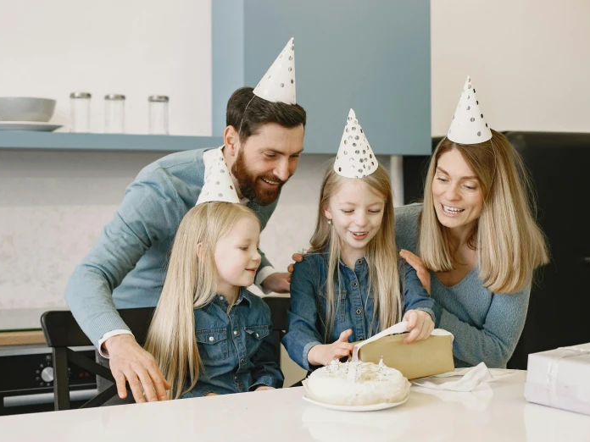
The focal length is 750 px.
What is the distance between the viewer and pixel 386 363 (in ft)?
4.27

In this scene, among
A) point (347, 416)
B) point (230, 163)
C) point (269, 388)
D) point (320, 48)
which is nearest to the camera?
point (347, 416)

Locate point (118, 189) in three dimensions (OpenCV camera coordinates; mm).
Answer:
(-614, -110, 2610)

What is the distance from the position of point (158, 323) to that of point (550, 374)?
0.77 meters

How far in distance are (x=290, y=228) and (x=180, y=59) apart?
2.42ft

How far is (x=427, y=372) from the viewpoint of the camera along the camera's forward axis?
134 cm

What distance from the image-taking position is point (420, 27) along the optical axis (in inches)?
103

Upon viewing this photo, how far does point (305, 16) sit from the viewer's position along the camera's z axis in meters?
2.44

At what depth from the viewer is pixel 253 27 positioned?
2365mm

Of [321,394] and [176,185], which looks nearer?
[321,394]

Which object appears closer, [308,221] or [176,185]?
[176,185]

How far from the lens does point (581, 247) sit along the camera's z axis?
8.46 ft

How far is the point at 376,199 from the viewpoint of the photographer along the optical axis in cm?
169

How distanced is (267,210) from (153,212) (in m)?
0.40

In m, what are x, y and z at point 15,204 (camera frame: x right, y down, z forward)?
(-0.93, -0.05, 2.49)

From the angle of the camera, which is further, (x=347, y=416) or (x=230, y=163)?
(x=230, y=163)

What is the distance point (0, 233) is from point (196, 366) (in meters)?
1.25

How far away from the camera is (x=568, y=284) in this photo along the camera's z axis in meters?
2.56

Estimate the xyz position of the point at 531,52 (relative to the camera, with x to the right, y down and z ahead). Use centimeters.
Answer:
(102, -73, 326)

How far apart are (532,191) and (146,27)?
142 cm

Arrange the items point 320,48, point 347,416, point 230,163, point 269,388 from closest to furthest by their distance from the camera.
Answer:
point 347,416
point 269,388
point 230,163
point 320,48

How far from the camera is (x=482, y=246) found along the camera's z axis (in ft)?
5.54

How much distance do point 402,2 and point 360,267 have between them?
1214mm
